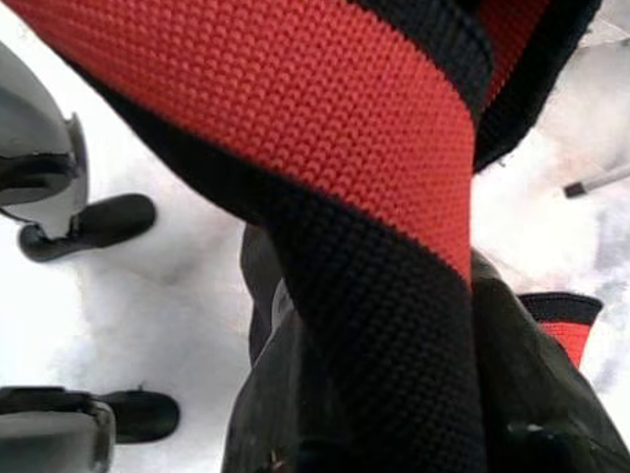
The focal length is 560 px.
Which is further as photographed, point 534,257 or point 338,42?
point 534,257

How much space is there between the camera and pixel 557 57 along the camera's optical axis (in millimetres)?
69

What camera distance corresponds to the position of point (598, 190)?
0.990 metres

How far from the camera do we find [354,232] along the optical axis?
2.13 inches

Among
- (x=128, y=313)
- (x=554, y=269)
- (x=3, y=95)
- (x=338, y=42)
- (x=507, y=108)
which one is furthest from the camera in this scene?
(x=554, y=269)

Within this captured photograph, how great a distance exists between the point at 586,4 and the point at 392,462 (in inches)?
2.23

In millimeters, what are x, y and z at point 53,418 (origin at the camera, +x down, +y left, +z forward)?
(136, 195, 425)

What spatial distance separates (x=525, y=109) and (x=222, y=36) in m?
0.042

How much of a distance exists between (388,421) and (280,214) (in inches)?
0.90

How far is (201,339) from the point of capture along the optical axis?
2.647 ft

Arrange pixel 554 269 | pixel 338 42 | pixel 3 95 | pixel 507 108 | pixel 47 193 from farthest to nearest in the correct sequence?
1. pixel 554 269
2. pixel 47 193
3. pixel 3 95
4. pixel 507 108
5. pixel 338 42

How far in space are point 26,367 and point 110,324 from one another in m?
0.117

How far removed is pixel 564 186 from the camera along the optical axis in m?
0.982

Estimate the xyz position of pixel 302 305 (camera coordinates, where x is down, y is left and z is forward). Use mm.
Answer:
(7, 1, 58)

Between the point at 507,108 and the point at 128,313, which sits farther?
the point at 128,313

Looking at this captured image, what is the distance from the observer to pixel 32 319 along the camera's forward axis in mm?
779

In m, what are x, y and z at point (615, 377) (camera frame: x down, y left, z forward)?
(0.240, -0.512, 0.916)

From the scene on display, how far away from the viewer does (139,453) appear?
76.1 centimetres

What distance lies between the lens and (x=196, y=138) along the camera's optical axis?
0.187 ft

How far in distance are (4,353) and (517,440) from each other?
0.843 meters

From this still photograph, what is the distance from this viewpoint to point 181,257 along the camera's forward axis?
2.730 feet

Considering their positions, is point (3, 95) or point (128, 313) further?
point (128, 313)
